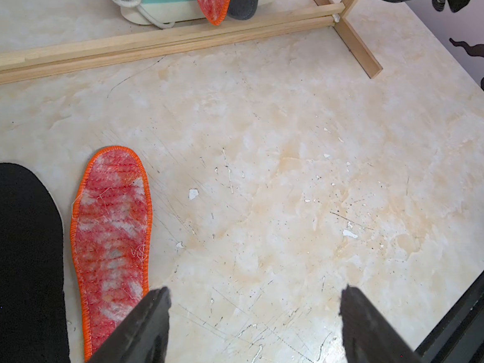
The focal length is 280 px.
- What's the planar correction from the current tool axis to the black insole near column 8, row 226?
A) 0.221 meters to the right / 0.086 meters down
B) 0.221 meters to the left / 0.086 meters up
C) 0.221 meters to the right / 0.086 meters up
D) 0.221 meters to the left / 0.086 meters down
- D
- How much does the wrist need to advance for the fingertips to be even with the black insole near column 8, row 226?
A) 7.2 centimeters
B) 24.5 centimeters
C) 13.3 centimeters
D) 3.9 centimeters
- C
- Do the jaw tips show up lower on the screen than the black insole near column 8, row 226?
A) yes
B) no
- A
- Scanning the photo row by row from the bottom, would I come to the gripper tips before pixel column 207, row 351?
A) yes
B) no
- B
